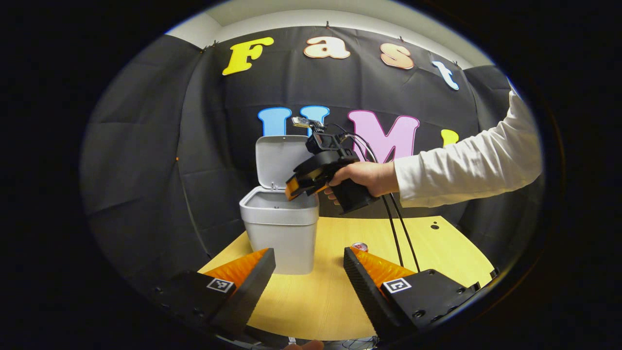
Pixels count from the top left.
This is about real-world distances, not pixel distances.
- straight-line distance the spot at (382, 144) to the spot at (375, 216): 18.3 inches
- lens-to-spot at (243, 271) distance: 3.6 inches
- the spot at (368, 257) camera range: 4.5 inches
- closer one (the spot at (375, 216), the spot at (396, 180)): The spot at (396, 180)
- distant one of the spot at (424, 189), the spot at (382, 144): The spot at (382, 144)
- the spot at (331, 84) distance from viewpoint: 23.1 inches
